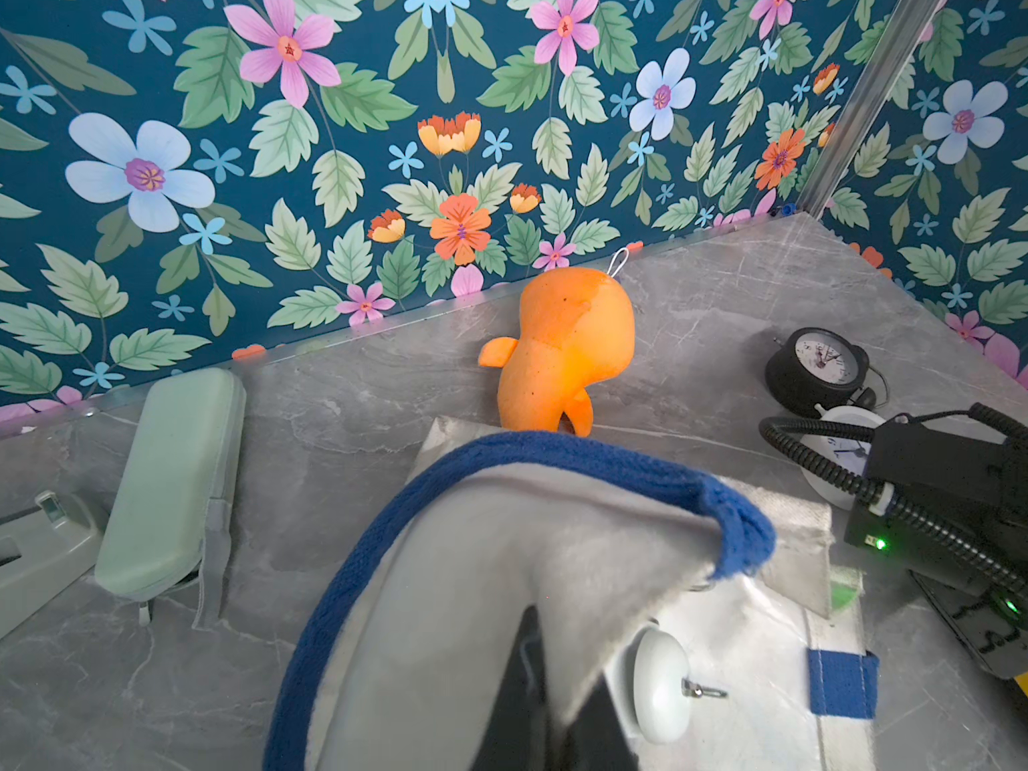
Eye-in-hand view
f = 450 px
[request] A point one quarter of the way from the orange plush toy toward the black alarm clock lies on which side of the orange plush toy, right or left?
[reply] right
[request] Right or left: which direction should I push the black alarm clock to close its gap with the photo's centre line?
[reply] left
